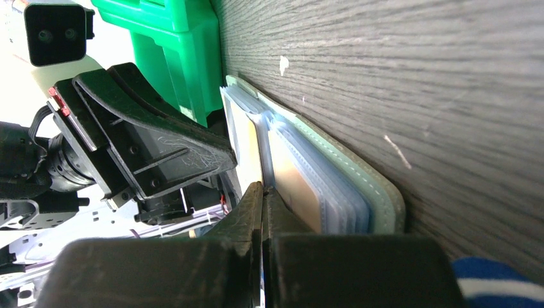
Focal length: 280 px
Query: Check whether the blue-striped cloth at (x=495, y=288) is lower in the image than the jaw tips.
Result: yes
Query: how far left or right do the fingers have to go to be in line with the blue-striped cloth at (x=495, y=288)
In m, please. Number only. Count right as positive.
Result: 0.039
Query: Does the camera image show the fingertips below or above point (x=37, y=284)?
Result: above
